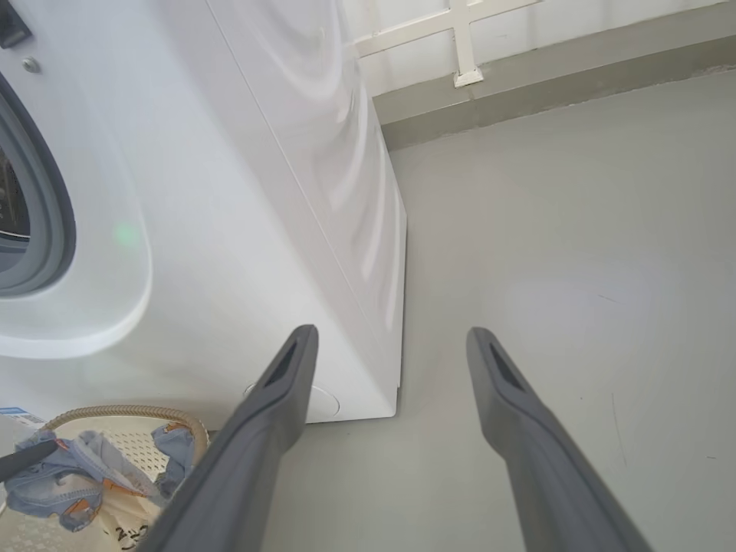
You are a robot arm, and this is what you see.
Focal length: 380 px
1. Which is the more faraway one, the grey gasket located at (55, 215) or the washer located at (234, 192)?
grey gasket
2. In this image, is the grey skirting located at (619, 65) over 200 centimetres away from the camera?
no
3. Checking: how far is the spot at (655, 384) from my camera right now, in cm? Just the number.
38.5
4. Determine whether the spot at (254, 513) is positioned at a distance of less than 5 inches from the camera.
yes
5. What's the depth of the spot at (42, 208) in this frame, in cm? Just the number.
28.1
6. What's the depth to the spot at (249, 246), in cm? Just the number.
27.0
